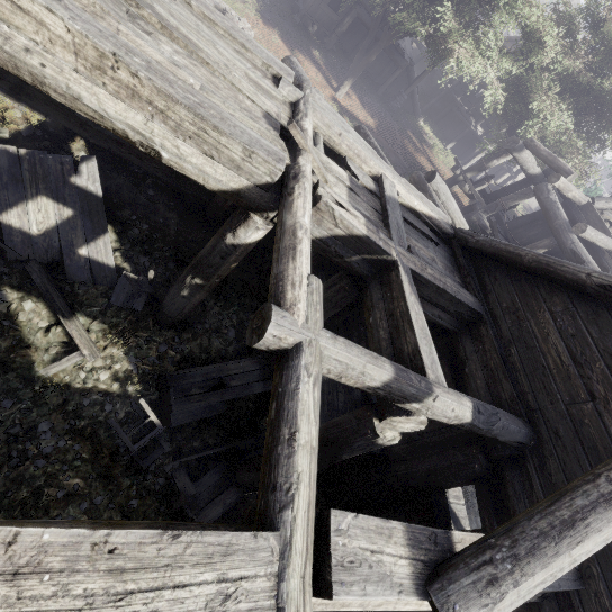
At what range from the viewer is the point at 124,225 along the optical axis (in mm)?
7252

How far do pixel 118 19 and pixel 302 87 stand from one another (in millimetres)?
2924

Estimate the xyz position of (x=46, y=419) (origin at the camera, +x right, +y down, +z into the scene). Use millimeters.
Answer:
(-3925, 1705, 5797)

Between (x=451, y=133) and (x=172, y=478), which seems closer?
(x=172, y=478)

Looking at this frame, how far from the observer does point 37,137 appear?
6.68m

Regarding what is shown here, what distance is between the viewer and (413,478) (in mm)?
6710

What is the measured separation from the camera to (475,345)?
656 centimetres

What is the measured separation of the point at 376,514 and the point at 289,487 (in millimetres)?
6106

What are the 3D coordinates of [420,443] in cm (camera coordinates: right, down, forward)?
(223, 265, 699)

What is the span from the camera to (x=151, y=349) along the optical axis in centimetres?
695

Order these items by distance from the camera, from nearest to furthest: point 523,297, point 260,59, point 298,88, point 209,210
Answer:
point 260,59
point 298,88
point 523,297
point 209,210

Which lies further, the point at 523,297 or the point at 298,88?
the point at 523,297

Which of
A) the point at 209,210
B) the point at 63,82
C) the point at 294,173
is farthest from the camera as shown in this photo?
the point at 209,210

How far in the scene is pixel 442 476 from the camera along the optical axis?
20.5ft

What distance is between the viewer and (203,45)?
4.58 meters

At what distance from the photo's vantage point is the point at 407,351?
4.54m

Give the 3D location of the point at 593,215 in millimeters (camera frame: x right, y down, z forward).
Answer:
(10695, -3371, 12656)

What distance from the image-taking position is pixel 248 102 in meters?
4.75

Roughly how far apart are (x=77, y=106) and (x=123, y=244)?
149 inches

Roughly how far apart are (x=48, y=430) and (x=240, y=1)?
1850 cm

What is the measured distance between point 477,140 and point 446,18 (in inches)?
752

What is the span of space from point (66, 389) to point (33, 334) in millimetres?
1024

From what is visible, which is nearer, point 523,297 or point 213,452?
point 523,297
